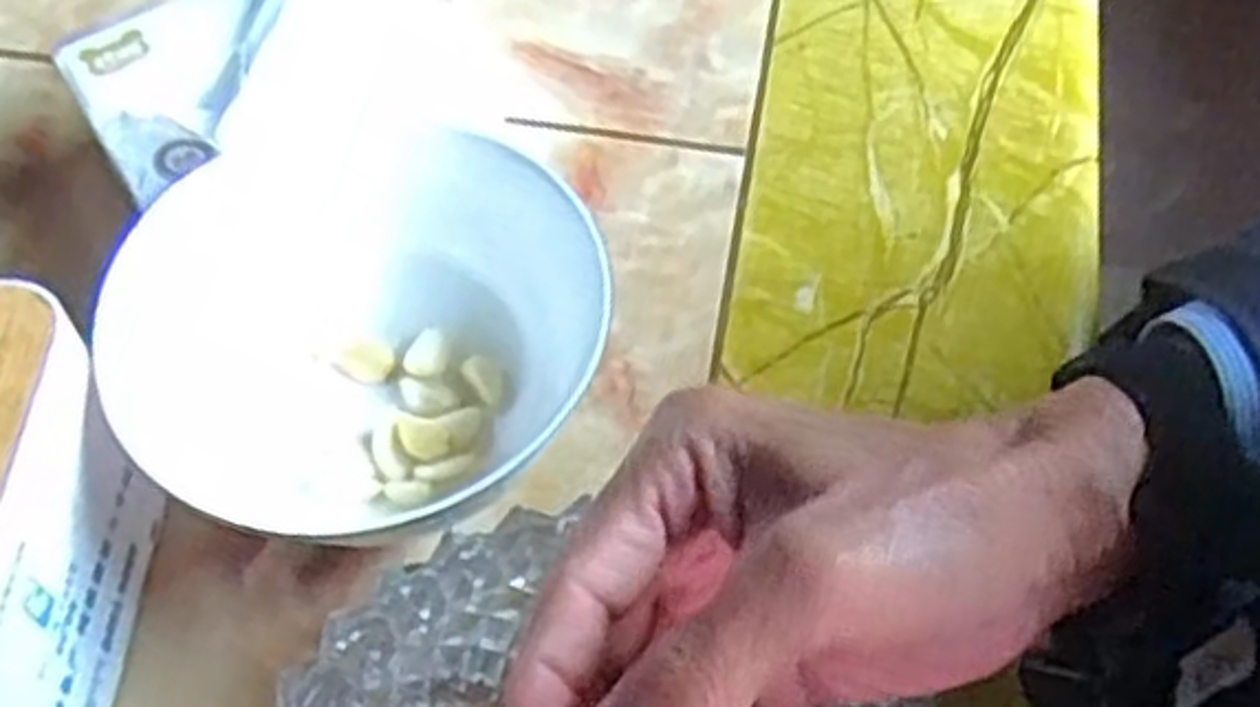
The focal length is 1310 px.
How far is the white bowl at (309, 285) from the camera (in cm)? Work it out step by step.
Endpoints: (89, 331), (611, 331)
Physical size ≈ 16.3 cm
Apparent size = 611 - 89 = 522 px
Distance = focal length × physical size / apparent size = 1310 × 16.3 / 522 = 40.9 cm
